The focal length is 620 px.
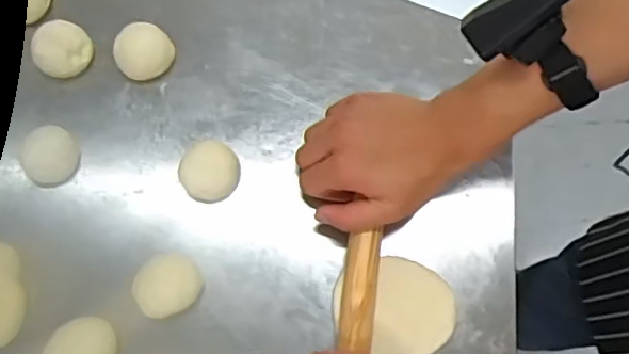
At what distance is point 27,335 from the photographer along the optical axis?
0.486 metres

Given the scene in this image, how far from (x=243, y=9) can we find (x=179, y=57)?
0.243 feet

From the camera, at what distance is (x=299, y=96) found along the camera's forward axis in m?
0.558

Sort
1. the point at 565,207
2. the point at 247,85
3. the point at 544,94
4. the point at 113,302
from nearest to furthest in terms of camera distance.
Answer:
1. the point at 544,94
2. the point at 113,302
3. the point at 247,85
4. the point at 565,207

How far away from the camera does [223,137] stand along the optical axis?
54.3 cm

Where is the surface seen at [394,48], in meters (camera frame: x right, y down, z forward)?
(0.074, -0.118, 0.574)

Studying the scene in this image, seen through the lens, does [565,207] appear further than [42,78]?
Yes

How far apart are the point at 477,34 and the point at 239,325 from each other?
0.287m

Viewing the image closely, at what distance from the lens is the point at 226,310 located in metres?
0.505

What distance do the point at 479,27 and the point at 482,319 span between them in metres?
0.234

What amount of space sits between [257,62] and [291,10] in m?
0.060

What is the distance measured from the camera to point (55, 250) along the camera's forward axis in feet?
1.685

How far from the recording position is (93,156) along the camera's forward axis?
54.5cm

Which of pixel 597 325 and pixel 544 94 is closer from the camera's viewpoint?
pixel 544 94

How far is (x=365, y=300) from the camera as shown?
0.482 meters

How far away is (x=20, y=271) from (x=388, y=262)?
298 millimetres

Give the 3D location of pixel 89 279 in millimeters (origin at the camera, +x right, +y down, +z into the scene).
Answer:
(-184, 84, 508)

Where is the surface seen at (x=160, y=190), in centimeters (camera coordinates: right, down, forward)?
(-13.2, 1.1, 53.5)

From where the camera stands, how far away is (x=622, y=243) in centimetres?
74.9

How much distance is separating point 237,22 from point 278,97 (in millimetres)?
82

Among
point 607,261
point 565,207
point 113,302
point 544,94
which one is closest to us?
point 544,94

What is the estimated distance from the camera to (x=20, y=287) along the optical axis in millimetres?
495
